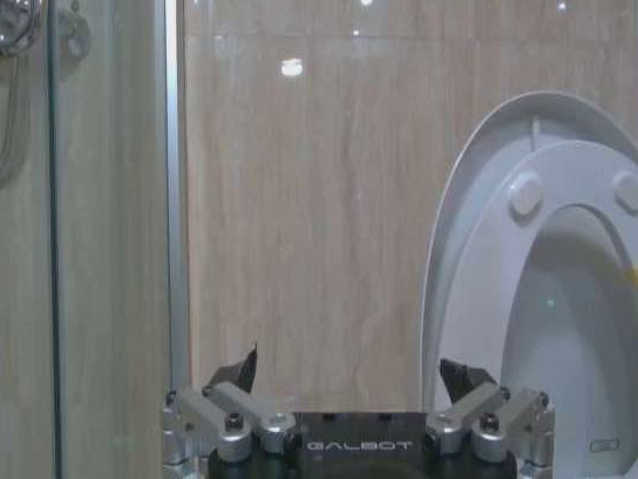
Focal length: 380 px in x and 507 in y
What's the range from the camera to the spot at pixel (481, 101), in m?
0.87 metres from the camera.
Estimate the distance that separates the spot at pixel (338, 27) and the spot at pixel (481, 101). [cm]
Somewhere around 35 centimetres.
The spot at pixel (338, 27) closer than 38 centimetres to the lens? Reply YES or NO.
NO.
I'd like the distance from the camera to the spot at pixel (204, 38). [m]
Estimated at 0.83 metres.
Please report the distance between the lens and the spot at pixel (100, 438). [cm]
Roughly 53 centimetres from the viewpoint.
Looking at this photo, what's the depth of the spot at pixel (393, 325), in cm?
I'd say 82 centimetres.
